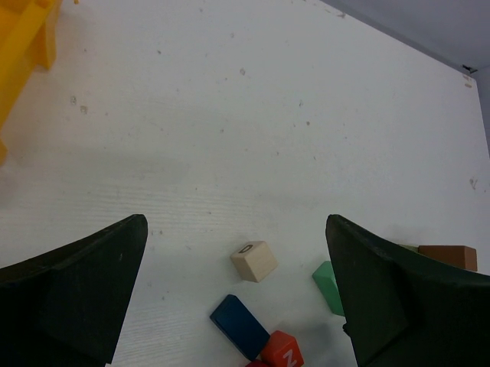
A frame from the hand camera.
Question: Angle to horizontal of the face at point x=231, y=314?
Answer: About 2°

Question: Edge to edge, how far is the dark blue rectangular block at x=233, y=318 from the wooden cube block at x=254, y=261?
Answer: About 18 mm

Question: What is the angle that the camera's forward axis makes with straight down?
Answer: About 31°

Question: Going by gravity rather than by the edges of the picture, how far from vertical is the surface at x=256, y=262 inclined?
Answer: About 86°

